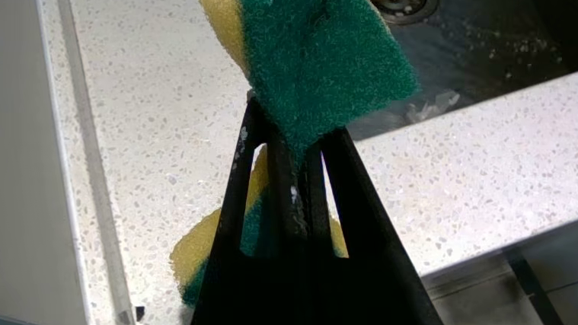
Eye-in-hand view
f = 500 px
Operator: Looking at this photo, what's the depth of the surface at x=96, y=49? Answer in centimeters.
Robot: I'd estimate 39 cm.
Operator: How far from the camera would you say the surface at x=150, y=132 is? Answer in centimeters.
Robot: Roughly 37 cm from the viewpoint.
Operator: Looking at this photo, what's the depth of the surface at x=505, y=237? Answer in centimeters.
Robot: I'd estimate 34 cm.
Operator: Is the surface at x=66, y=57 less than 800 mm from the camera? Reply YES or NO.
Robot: YES.
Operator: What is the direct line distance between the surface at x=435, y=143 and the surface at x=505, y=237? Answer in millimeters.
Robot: Just about 80 mm.
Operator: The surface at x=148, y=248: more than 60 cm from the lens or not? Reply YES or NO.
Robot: NO.
